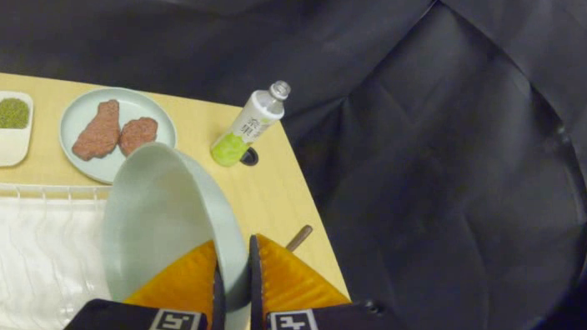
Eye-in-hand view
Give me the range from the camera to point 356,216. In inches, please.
37.7 in.
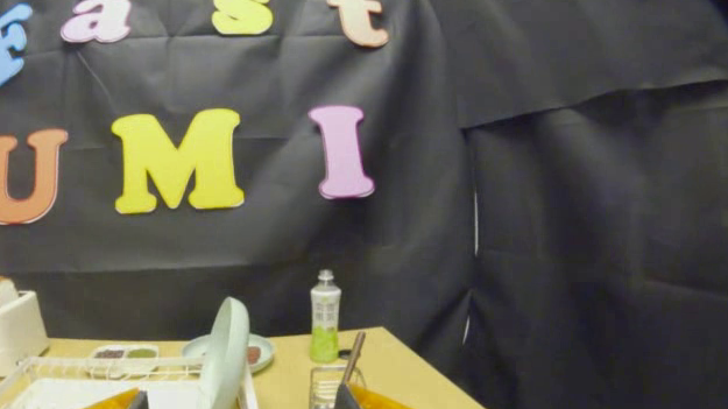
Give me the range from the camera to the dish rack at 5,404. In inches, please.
11.5 in.
